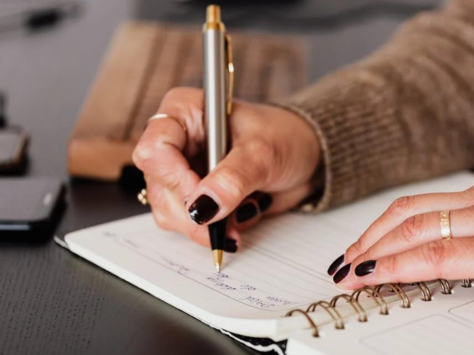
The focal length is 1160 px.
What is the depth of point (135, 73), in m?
0.743
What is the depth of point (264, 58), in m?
0.796
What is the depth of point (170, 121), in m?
0.555
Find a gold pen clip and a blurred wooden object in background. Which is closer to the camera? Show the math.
Gold pen clip: at (230, 73), depth ~ 56.1 cm
Blurred wooden object in background: at (159, 73), depth ~ 74.5 cm
Compare the depths: 56.1 < 74.5
Closer: gold pen clip
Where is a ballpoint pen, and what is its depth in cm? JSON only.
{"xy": [216, 107], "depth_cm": 55.1}
